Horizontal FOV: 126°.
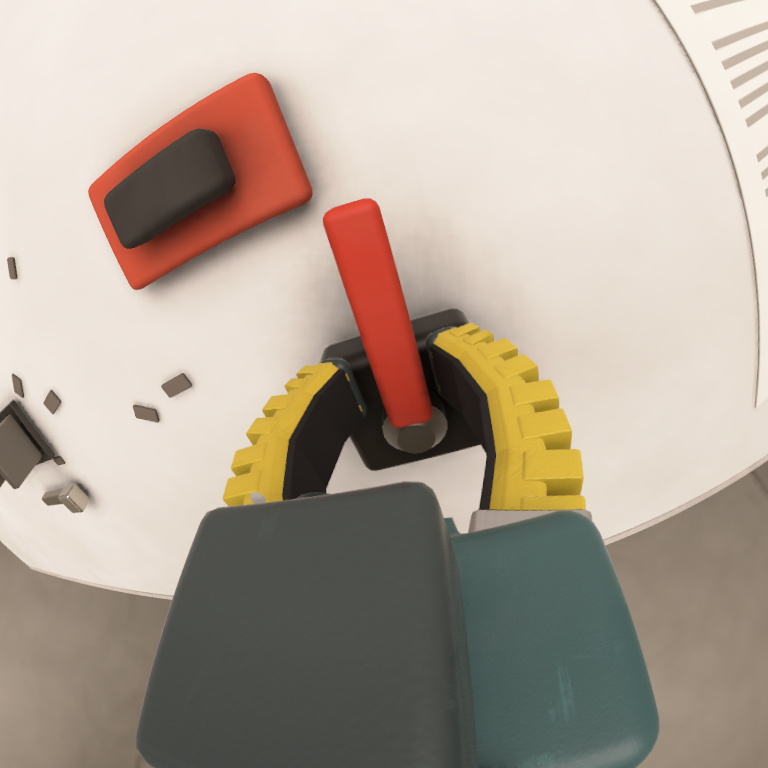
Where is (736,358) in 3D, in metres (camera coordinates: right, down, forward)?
(0.274, -0.020, 0.173)

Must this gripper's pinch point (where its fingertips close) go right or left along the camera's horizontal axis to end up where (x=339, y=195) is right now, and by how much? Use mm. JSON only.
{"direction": "left", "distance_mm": 23}

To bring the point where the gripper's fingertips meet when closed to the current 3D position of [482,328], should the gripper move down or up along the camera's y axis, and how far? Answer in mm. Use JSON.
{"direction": "up", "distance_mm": 24}

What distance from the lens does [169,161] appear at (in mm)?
90

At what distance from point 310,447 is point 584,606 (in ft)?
0.309

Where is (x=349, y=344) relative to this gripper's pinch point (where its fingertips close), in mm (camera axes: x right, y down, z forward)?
(-19, -15, 13)

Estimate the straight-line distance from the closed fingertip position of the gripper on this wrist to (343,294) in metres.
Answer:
0.047

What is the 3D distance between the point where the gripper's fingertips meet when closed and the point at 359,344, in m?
0.023

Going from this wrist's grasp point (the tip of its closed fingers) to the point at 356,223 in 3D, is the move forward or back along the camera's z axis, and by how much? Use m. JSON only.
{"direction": "back", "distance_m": 0.046}

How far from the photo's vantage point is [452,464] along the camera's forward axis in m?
0.219

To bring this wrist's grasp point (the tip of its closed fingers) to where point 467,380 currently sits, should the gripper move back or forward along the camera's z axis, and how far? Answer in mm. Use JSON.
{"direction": "back", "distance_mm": 38}

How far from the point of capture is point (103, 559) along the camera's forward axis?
0.353 meters

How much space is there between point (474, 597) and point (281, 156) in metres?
0.142

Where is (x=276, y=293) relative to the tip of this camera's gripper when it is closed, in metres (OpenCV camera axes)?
(-0.055, -0.040, 0.013)

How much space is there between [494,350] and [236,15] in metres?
0.179

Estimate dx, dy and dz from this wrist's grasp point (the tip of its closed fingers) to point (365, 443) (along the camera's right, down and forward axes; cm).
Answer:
(-1.3, 3.2, 2.6)

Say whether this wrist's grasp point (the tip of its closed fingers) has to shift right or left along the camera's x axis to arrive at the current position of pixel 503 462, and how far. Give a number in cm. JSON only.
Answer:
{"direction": "right", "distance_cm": 2.2}

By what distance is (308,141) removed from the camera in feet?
0.387

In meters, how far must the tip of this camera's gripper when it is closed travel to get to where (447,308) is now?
0.046

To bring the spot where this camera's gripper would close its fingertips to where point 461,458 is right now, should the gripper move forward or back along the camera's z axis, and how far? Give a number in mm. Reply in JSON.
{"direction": "forward", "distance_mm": 74}
